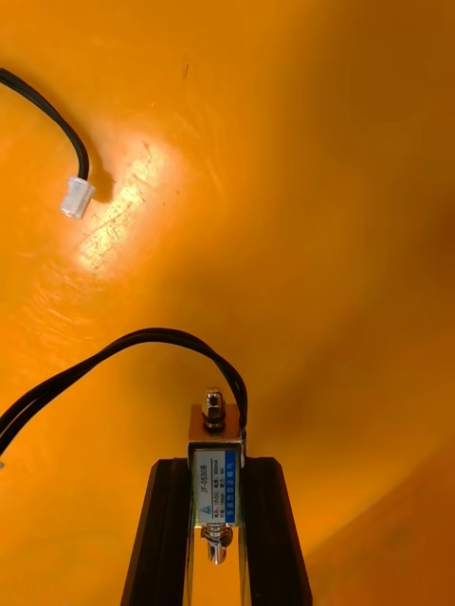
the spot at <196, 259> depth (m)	0.10
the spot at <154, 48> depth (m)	0.08
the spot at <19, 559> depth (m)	0.15
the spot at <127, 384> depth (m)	0.12
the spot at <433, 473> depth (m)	0.12
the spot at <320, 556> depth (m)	0.14
